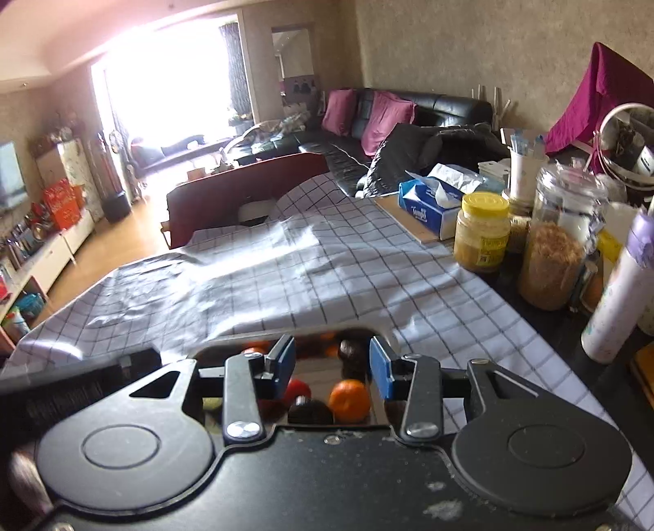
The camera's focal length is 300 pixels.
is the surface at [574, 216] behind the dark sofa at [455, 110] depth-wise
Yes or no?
no
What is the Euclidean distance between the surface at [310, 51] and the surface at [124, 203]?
313 cm
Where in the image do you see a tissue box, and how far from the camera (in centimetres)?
[433, 206], 52 cm
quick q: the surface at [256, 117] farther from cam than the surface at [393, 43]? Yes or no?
yes
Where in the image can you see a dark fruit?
[309, 411]
